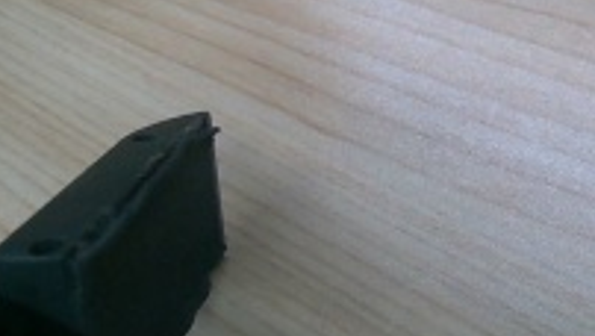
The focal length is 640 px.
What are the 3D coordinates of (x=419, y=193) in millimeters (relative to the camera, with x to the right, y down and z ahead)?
(19, 4, 99)

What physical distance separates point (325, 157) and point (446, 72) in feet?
0.083

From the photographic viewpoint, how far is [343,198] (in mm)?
101

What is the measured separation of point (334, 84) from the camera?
110 millimetres

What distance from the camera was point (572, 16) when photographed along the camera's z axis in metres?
0.107

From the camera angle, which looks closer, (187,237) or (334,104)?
(187,237)

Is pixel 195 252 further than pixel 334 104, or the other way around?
pixel 334 104

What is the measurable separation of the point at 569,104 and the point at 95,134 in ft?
0.258

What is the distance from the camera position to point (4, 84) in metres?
0.120

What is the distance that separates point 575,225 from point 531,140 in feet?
0.051

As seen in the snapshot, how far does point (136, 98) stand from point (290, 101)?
2.6 cm

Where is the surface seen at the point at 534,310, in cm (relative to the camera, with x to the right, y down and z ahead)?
(3.4, 2.1, 8.9)

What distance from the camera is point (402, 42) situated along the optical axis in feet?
0.363

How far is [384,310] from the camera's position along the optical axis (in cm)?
9.3

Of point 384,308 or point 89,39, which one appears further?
point 89,39

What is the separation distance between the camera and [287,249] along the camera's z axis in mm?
100

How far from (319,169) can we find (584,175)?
0.042 meters

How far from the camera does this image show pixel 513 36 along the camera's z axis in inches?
4.23

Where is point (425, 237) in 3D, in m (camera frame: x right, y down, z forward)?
(0.019, 0.010, 0.097)

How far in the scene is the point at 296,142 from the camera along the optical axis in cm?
10.6
